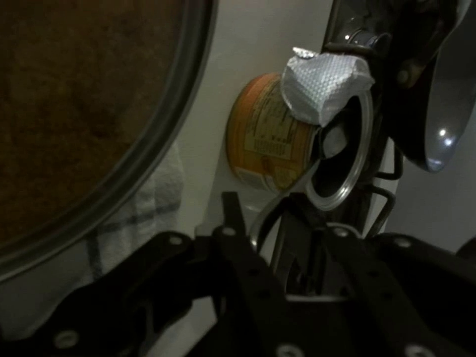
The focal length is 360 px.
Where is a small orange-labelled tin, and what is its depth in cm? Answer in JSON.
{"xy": [266, 134], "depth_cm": 21.7}
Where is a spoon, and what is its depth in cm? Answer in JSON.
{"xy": [304, 179], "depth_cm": 20.2}
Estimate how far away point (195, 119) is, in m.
0.218
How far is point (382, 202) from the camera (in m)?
0.472
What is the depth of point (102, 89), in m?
0.114
